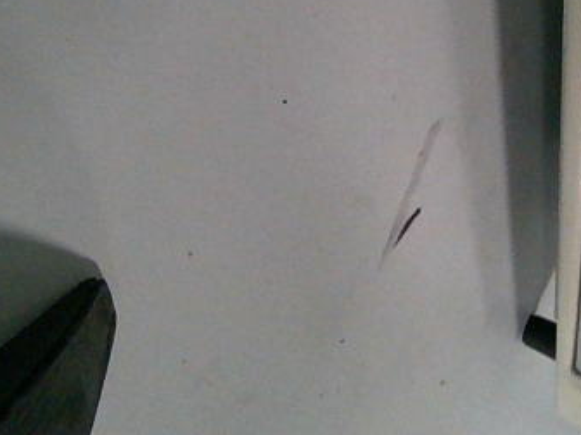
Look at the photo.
Teleop check — nudging the hand 0.04 metres forward, would it still be short of the small dark scratch near x=408, y=225?
A) No B) Yes
B
Looking at the gripper, is the small dark scratch near x=408, y=225 off to its left or its right?
A) left B) right
B
